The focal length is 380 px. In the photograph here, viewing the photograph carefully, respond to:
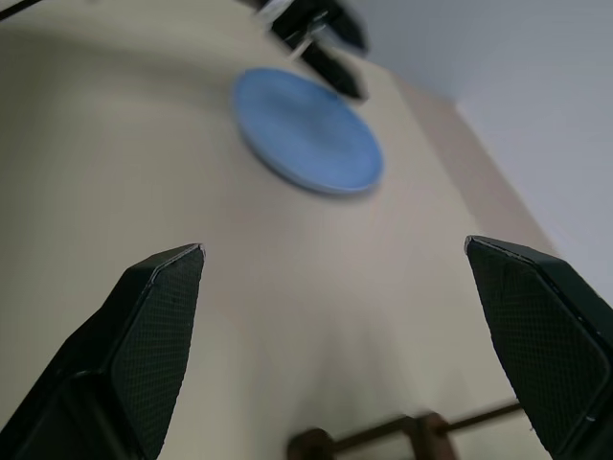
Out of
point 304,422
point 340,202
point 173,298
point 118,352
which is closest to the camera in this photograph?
point 118,352

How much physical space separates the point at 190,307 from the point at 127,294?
2.5 centimetres

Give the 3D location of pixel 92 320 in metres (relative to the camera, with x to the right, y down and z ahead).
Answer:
(-0.035, 0.015, 0.063)

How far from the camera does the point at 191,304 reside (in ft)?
0.303

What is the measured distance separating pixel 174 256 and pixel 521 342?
0.076 metres

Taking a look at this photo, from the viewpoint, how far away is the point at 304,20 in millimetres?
328

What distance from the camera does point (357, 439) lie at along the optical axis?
235mm

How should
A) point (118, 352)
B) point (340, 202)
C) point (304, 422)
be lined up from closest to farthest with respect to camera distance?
point (118, 352), point (304, 422), point (340, 202)

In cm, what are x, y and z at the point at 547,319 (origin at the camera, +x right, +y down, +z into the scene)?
(4.5, 1.7, 6.9)

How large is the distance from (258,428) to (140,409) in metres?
0.184

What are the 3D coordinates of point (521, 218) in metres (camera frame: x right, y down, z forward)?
(0.365, -0.017, 0.622)

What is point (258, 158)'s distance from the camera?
37.4cm

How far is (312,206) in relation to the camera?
14.77 inches

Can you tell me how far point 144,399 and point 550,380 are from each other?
0.240ft

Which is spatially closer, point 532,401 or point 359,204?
point 532,401

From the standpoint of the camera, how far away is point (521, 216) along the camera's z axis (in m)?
0.628

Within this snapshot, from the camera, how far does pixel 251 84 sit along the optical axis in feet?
1.402

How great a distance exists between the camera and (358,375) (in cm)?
28.1

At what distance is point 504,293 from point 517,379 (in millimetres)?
18

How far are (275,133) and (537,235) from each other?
0.477 metres

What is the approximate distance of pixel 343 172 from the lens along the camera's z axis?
426 mm

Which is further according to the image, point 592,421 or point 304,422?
point 304,422

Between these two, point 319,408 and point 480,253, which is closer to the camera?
point 480,253
